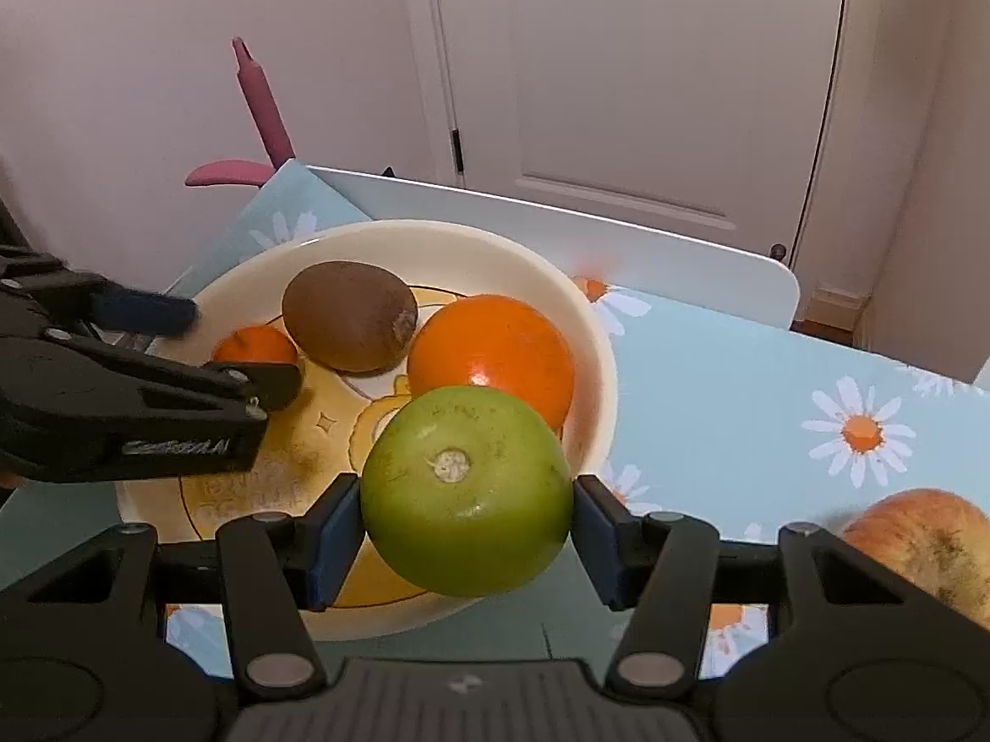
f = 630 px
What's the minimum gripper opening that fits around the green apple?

4.4 cm.

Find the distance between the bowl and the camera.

25.8 cm.

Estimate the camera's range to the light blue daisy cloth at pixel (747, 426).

24.0 cm.

